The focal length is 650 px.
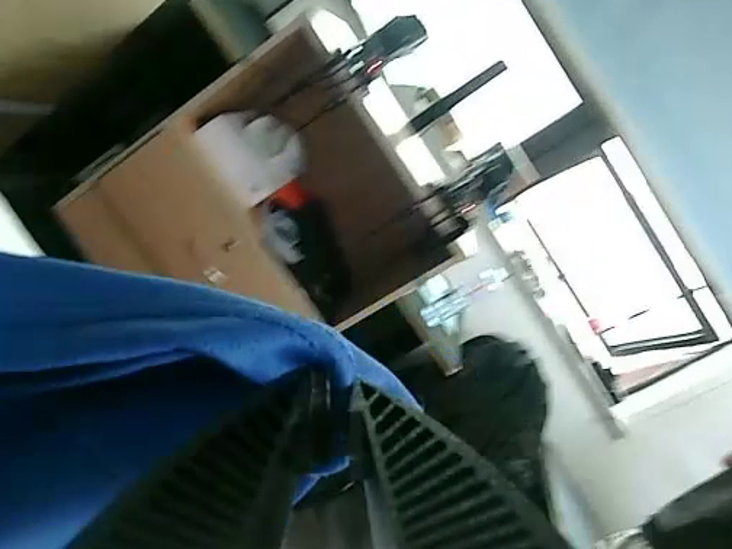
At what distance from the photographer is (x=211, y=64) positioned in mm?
2117

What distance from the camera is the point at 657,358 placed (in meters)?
2.89

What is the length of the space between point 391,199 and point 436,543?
5.739 ft

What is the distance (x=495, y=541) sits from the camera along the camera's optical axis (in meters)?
0.09

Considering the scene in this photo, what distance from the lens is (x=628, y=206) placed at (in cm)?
281.9

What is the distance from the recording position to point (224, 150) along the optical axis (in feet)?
5.69

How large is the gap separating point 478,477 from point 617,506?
3.18m

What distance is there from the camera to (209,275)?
1.73 m

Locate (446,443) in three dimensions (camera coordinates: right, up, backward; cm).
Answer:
(1.3, -2.8, -10.8)

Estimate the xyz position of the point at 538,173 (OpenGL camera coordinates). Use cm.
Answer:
(74.6, 43.7, -284.6)

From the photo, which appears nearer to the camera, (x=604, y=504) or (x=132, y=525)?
(x=132, y=525)

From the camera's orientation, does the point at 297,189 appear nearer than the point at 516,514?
No

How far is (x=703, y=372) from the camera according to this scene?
9.197 feet

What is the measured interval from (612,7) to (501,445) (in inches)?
60.42

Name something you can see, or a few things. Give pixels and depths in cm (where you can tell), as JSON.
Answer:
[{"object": "blue cloth", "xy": [68, 381]}, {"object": "wooden cabinet", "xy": [170, 204], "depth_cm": 172.7}]

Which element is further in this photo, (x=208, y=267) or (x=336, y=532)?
(x=336, y=532)

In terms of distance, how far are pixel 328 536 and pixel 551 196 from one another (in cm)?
172.0

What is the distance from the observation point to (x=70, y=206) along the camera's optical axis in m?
1.84
